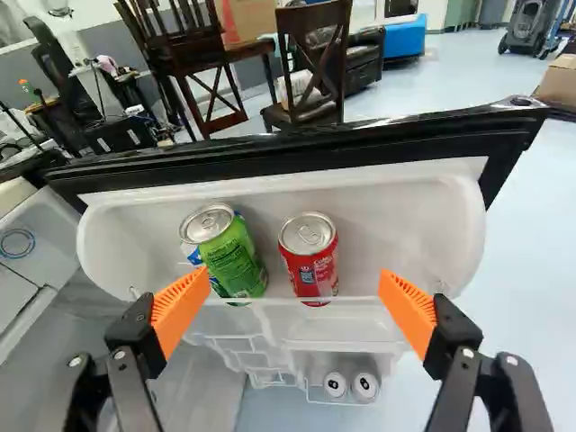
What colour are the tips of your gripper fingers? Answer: Orange
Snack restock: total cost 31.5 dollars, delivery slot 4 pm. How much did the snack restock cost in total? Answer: The snack restock cost 31.5 dollars in total.
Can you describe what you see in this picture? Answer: I see my two orange-tipped gripper fingers over a white door shelf holding drink cans, with wooden chairs and other furniture in the room behind it.
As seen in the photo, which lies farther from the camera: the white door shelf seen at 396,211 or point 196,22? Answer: Point 196,22
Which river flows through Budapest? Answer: The Danube flows through Budapest.
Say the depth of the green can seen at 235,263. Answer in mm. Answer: 210 mm
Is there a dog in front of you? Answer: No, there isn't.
